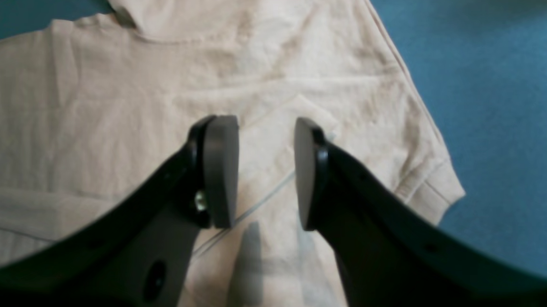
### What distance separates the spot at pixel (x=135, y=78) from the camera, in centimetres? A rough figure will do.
23 centimetres

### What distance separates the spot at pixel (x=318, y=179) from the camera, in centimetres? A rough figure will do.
9 centimetres

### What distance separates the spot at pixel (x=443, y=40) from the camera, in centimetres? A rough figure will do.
17 centimetres

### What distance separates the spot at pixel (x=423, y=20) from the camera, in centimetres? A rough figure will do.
18 centimetres

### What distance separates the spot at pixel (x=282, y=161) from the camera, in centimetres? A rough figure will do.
18 centimetres

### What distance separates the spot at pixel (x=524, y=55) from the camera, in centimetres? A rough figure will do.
16 centimetres

